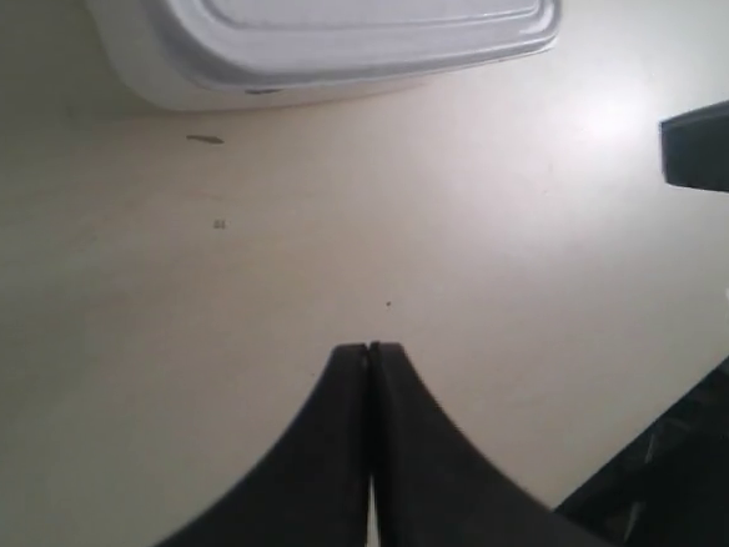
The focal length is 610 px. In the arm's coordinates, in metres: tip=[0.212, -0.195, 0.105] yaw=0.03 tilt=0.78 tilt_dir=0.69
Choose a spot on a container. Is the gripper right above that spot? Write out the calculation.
Container: at (340, 16)
Going straight down, the gripper lands at: (159, 341)
Gap right in the picture: about 0.033 m
Gap up in the picture: about 0.104 m
Picture right, in the arm's axes = (cos(yaw), sin(yaw)) = (cos(0.03), sin(0.03)) = (1.000, 0.030)
Picture up, in the arm's axes = (-sin(yaw), cos(yaw)) = (-0.030, 1.000)
Move = gap right * picture right + gap up * picture up = 0.033 * (1.000, 0.030) + 0.104 * (-0.030, 1.000) = (0.030, 0.105) m
New position = tip + move = (0.212, -0.195) + (0.030, 0.105) = (0.242, -0.090) m
Distance to move = sqrt(0.030^2 + 0.105^2) = 0.109 m
Lined up (within 0.02 m)? 0.109 >= 0.02, so no
